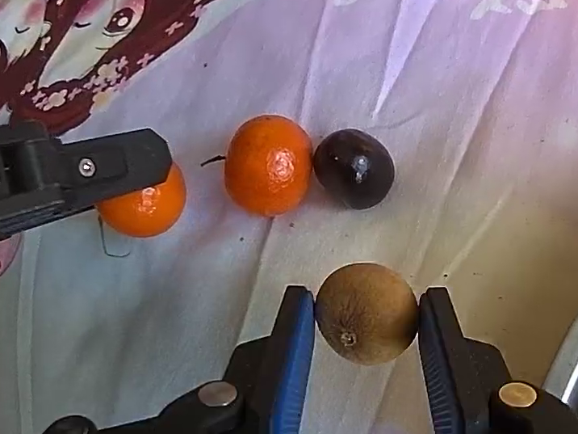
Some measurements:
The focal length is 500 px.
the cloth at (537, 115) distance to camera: 17.8 cm.
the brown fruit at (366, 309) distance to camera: 11.4 cm.
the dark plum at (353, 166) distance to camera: 16.7 cm.
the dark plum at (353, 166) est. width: 2.9 cm.
